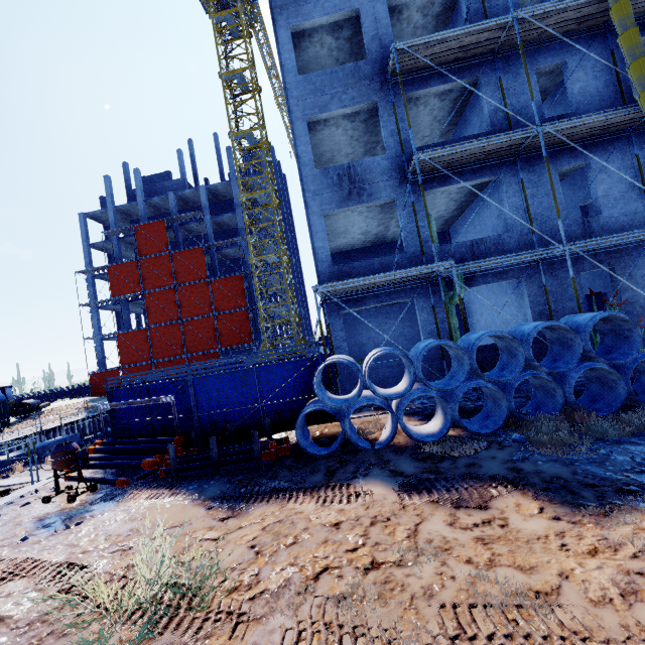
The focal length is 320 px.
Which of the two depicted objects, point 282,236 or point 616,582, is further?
point 282,236

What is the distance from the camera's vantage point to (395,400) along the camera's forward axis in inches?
326

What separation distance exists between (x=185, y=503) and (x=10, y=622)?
9.31ft

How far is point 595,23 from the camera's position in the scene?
11.7m

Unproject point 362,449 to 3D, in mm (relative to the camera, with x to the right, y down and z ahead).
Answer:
(933, 2986, 7555)

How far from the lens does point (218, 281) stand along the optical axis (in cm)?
3619

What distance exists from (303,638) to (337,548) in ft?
4.10

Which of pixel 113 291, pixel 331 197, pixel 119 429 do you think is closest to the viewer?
pixel 119 429

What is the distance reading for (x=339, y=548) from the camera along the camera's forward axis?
430cm

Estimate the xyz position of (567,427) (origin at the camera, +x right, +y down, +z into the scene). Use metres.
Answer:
(5.12, 2.20, 6.73)

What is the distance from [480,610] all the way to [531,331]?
6.15 meters

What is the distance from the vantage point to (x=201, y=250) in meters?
36.5

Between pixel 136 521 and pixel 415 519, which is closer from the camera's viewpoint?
pixel 415 519

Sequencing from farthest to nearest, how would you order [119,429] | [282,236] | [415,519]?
[282,236] > [119,429] > [415,519]

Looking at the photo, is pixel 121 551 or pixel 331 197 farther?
pixel 331 197

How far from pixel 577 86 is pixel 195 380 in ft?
56.6

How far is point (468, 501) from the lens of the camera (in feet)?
16.6

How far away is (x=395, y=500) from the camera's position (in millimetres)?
5297

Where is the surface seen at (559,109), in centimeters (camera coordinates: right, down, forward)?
(1076, -967, 1462)

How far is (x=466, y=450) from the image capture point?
654 cm

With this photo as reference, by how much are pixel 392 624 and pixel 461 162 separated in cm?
1331

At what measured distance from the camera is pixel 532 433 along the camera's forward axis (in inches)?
247

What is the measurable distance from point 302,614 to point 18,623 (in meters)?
3.48
